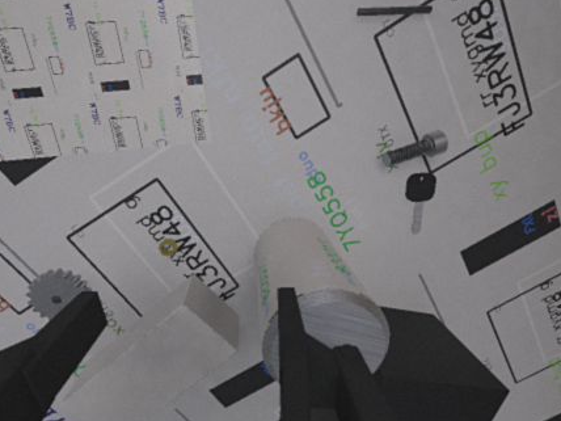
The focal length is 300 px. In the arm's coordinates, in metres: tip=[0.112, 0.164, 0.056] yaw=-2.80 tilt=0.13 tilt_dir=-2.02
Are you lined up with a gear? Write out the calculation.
Gear: pixel (54, 291)
Spot straight below the gripper: (217, 214)
Error right in the picture ≈ -0.138 m
Error up in the picture ≈ -0.056 m
Picture right, in the arm's axes = (cos(yaw), sin(yaw)) = (cos(-2.80), sin(-2.80)) = (-0.942, -0.335)
Picture up, in the arm's axes = (-sin(yaw), cos(yaw)) = (0.335, -0.942)
Move = error right × picture right + error up × picture up = -0.138 × (-0.942, -0.335) + (-0.056) × (0.335, -0.942) = (0.111, 0.099) m
Target = tip + move = (0.112, 0.164) + (0.111, 0.099) = (0.223, 0.263) m
Distance to move = √(0.111² + 0.099²) = 0.149 m
Lined up (within 0.02 m)? 0.149 ≥ 0.02, so no
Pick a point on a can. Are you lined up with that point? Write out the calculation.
Can: pixel (317, 293)
Spot straight below the gripper: (217, 214)
Error right in the picture ≈ 0.056 m
Error up in the picture ≈ -0.006 m
Picture right, in the arm's axes = (cos(yaw), sin(yaw)) = (cos(-2.80), sin(-2.80)) = (-0.942, -0.335)
Picture up, in the arm's axes = (-sin(yaw), cos(yaw)) = (0.335, -0.942)
Move = error right × picture right + error up × picture up = 0.056 × (-0.942, -0.335) + (-0.006) × (0.335, -0.942) = (-0.055, -0.013) m
Target = tip + move = (0.112, 0.164) + (-0.055, -0.013) = (0.057, 0.151) m
Distance to move = √((-0.055)² + (-0.013)²) = 0.057 m
Lined up (within 0.02 m)? 0.057 ≥ 0.02, so no
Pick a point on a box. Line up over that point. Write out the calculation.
Box: pixel (421, 399)
Spot straight below the gripper: (217, 214)
Error right in the picture ≈ 0.139 m
Error up in the picture ≈ -0.114 m
Picture right, in the arm's axes = (cos(yaw), sin(yaw)) = (cos(-2.80), sin(-2.80)) = (-0.942, -0.335)
Picture up, in the arm's axes = (-sin(yaw), cos(yaw)) = (0.335, -0.942)
Move = error right × picture right + error up × picture up = 0.139 × (-0.942, -0.335) + (-0.114) × (0.335, -0.942) = (-0.169, 0.061) m
Target = tip + move = (0.112, 0.164) + (-0.169, 0.061) = (-0.057, 0.225) m
Distance to move = √((-0.169)² + 0.061²) = 0.180 m
Lined up before the move (within 0.02 m)? 0.180 ≥ 0.02, so no
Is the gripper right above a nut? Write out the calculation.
Nut: pixel (168, 252)
Spot straight below the gripper: (217, 214)
Error right in the picture ≈ -0.043 m
Error up in the picture ≈ -0.029 m
Picture right, in the arm's axes = (cos(yaw), sin(yaw)) = (cos(-2.80), sin(-2.80)) = (-0.942, -0.335)
Picture up, in the arm's axes = (-sin(yaw), cos(yaw)) = (0.335, -0.942)
Move = error right × picture right + error up × picture up = -0.043 × (-0.942, -0.335) + (-0.029) × (0.335, -0.942) = (0.031, 0.042) m
Target = tip + move = (0.112, 0.164) + (0.031, 0.042) = (0.143, 0.206) m
Distance to move = √(0.031² + 0.042²) = 0.052 m
Lined up (within 0.02 m)? 0.052 ≥ 0.02, so no
